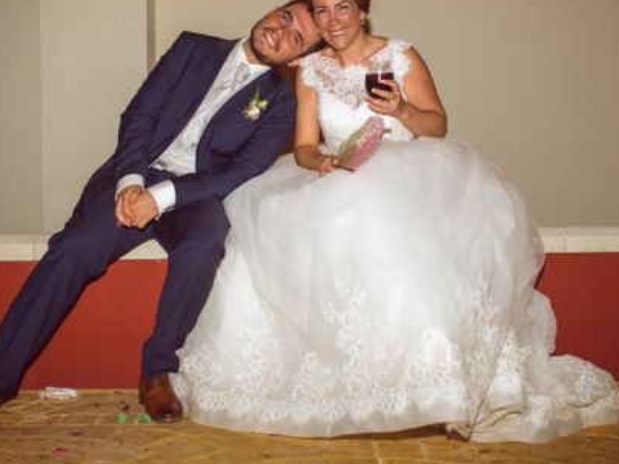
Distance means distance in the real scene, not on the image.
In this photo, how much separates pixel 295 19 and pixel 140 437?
1691 millimetres

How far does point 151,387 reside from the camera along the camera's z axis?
3248 millimetres

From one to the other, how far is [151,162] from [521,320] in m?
1.56

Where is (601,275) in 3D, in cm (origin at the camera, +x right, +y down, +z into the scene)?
(116, 17, 365)

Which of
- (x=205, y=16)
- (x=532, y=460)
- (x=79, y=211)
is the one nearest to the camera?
(x=532, y=460)

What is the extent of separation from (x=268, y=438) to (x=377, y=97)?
122cm

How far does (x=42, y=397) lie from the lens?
349 cm

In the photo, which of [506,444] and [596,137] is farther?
[596,137]

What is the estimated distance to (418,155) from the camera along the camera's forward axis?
3190 millimetres

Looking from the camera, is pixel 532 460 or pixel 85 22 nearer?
pixel 532 460

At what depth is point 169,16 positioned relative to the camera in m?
4.88

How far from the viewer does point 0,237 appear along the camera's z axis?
3.62m

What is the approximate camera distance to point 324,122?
3.63 metres

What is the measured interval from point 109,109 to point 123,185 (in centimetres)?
100

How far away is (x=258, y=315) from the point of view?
3227mm

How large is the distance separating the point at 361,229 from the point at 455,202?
14.2 inches

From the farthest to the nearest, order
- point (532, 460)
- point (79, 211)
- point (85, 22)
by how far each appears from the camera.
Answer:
point (85, 22), point (79, 211), point (532, 460)

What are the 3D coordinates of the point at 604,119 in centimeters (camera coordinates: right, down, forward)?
(166, -64, 511)

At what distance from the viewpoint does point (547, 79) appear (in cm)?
507

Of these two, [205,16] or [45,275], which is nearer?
[45,275]

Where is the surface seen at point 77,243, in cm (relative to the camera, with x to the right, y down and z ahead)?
(-84, 4, 328)

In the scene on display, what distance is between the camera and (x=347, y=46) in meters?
3.62

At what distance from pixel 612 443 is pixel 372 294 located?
36.1 inches
